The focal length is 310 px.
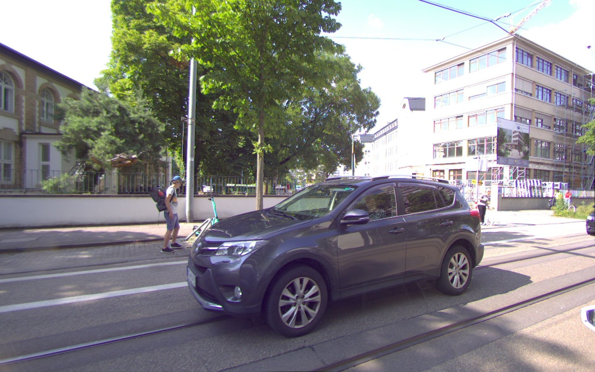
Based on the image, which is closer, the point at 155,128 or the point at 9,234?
the point at 9,234

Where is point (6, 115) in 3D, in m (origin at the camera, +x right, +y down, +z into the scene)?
(-15.43, -3.69, 16.03)

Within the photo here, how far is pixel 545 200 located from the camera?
82.8ft

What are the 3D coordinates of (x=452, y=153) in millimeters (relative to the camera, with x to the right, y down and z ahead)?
(23706, -5097, 47333)

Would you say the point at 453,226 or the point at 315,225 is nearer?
the point at 315,225

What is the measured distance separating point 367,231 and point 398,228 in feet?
1.67

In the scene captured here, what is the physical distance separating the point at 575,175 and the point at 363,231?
66989 millimetres

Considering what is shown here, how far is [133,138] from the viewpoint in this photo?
1561cm

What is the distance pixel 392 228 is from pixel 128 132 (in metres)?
15.8

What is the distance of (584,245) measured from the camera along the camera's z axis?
27.6 ft

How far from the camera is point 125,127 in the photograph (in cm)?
1520

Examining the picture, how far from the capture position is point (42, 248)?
7239 millimetres

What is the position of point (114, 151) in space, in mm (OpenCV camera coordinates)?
(-8211, -1580, 13543)

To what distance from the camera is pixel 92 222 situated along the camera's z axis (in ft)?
33.7

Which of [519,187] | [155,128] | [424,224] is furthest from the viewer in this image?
[519,187]

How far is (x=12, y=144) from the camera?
653 inches

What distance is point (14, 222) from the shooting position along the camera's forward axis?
928cm

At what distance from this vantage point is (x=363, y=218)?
3392 millimetres

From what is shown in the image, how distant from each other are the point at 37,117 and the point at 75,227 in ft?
43.2

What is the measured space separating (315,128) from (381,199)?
2026 cm

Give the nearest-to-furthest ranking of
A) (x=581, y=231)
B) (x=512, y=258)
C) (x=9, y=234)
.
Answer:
(x=512, y=258) < (x=9, y=234) < (x=581, y=231)

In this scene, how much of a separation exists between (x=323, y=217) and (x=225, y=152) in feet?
58.8

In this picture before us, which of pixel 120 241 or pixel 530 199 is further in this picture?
pixel 530 199
